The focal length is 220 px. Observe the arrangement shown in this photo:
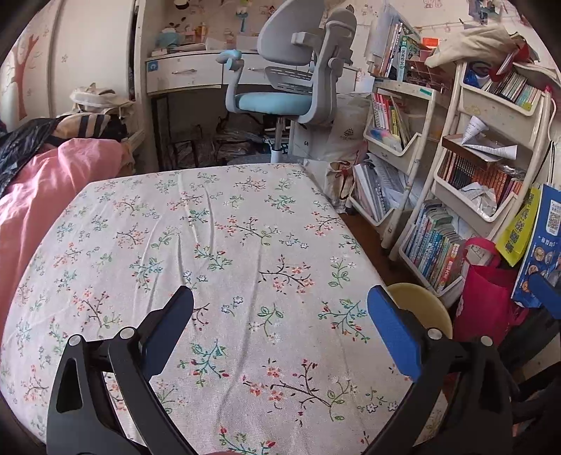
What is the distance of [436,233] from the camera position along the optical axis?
61.4 cm

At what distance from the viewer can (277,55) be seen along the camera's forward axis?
0.54 meters

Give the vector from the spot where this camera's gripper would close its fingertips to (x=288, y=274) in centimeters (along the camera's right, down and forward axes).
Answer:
(1.0, 1.4, 9.1)

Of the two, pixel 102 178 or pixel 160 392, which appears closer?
pixel 160 392

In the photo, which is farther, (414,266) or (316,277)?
(414,266)

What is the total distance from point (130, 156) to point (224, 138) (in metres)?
0.83

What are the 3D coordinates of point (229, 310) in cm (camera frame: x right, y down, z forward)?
(-4.5, 7.6, 18.4)

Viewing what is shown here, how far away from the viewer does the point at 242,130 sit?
4.759 feet

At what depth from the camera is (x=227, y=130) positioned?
1395 mm

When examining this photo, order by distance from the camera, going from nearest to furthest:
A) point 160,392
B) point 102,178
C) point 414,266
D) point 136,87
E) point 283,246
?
point 160,392
point 283,246
point 102,178
point 414,266
point 136,87

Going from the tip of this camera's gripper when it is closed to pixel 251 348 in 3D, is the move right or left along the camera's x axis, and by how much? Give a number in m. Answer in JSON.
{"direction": "left", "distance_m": 0.022}

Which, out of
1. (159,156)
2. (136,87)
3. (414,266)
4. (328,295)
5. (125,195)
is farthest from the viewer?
(159,156)

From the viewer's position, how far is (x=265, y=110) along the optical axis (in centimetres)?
66.2

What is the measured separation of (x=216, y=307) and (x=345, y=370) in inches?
4.98

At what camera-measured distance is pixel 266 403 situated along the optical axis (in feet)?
0.39

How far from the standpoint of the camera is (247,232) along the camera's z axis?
27.2 centimetres

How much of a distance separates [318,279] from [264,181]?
22.3 centimetres

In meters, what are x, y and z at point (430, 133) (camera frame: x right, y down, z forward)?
(0.522, -0.325, 0.555)

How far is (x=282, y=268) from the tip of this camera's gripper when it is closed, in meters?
0.10

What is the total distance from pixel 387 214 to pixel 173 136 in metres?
1.41

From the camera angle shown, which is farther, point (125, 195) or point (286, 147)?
point (286, 147)

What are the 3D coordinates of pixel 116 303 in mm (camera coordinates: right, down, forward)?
(-167, 78, 165)

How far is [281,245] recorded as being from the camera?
0.26m

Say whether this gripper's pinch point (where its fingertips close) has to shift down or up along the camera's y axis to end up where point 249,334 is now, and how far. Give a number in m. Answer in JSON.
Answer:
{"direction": "down", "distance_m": 0.056}

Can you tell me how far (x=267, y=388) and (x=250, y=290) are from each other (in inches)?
3.82

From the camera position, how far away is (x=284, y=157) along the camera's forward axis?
1.02m

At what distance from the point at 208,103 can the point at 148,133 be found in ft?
2.06
